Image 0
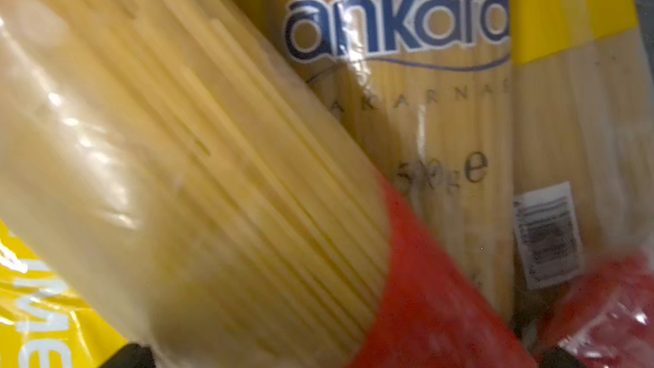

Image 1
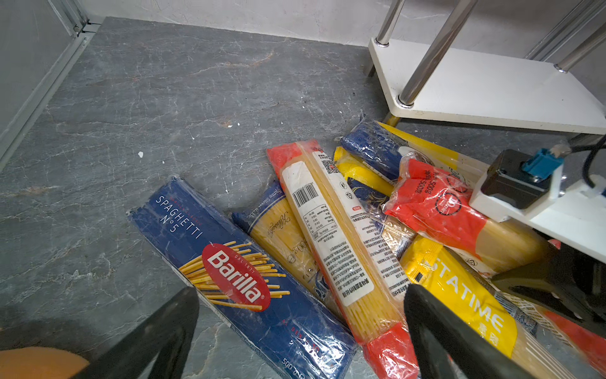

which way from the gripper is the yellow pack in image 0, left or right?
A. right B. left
B. left
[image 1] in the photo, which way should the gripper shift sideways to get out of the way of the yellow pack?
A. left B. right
A. left
